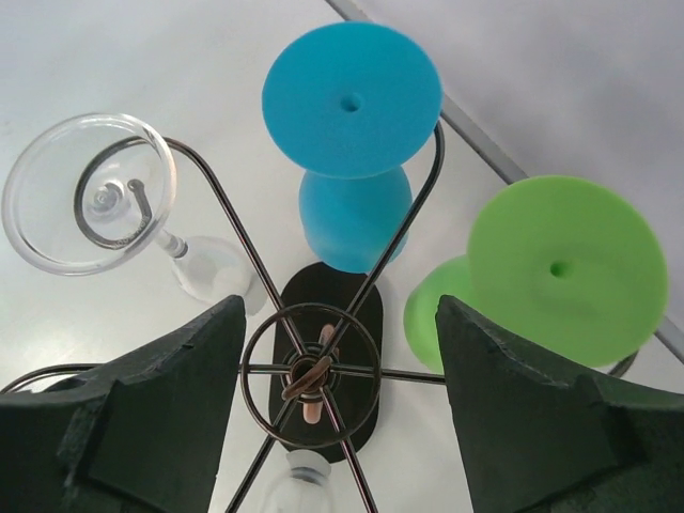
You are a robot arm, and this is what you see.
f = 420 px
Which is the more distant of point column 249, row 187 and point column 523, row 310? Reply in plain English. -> Point column 249, row 187 is farther.
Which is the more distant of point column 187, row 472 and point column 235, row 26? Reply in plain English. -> Point column 235, row 26 is farther.
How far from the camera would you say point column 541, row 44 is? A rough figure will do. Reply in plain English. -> Roughly 40 cm from the viewpoint.
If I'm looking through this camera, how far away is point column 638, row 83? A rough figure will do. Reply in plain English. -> It's about 35 cm away.
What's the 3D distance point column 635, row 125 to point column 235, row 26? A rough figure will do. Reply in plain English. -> Approximately 49 cm.
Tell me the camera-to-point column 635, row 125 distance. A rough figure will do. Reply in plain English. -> Maybe 38 cm.
